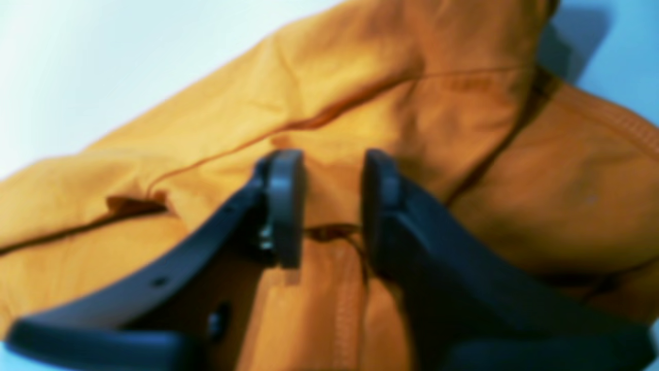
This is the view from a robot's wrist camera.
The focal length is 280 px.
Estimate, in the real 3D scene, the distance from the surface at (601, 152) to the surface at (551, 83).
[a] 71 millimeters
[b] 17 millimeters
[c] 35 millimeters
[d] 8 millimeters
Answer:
[c] 35 millimeters
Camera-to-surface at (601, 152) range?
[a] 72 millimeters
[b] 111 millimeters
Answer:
[b] 111 millimeters
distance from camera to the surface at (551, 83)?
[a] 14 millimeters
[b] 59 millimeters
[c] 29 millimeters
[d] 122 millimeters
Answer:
[d] 122 millimeters
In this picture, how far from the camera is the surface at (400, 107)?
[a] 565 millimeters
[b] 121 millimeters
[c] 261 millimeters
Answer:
[b] 121 millimeters
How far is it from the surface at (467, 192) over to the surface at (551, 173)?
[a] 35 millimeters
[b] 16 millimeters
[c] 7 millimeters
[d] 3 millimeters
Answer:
[a] 35 millimeters
